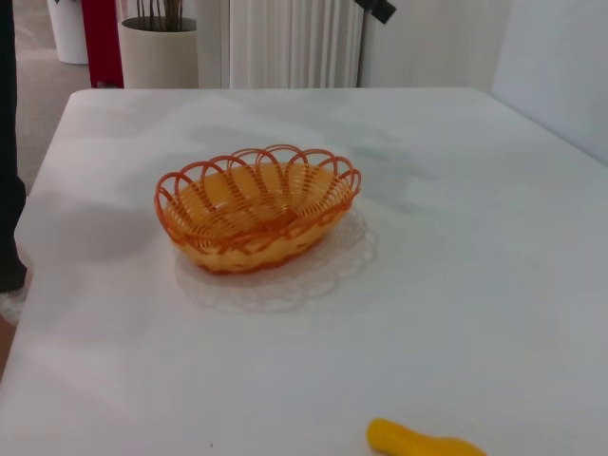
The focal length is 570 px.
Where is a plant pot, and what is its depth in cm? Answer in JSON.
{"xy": [159, 59], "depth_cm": 224.1}
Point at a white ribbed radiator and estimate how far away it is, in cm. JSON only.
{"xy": [288, 43], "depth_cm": 176.9}
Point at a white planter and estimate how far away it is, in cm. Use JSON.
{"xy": [66, 13], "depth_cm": 294.1}
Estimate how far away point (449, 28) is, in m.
1.10
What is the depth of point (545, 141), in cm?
71.0
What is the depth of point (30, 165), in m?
2.06
